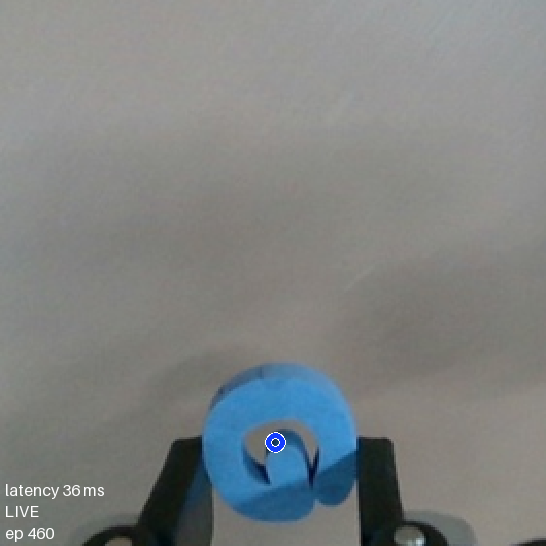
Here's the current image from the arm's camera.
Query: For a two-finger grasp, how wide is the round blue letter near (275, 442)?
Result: 3.0 centimetres
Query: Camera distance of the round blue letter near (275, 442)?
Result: 14.6 centimetres
